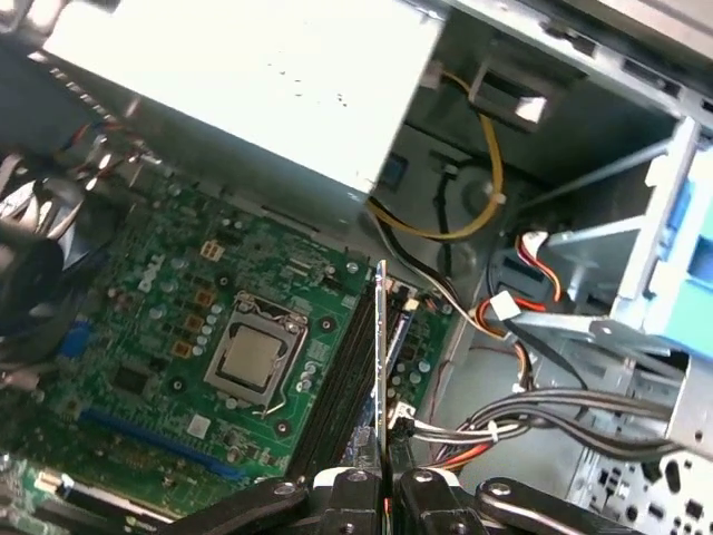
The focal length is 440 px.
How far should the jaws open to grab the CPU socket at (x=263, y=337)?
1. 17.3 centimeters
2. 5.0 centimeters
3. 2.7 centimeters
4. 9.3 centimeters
2
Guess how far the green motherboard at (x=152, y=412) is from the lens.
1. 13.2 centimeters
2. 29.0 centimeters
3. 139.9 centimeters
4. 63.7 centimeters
2
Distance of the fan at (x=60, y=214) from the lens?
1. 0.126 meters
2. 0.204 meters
2
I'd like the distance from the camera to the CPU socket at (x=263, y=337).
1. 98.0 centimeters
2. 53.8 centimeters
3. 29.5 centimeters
3
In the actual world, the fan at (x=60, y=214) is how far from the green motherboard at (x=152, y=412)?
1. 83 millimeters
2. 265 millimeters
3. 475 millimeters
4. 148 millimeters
4
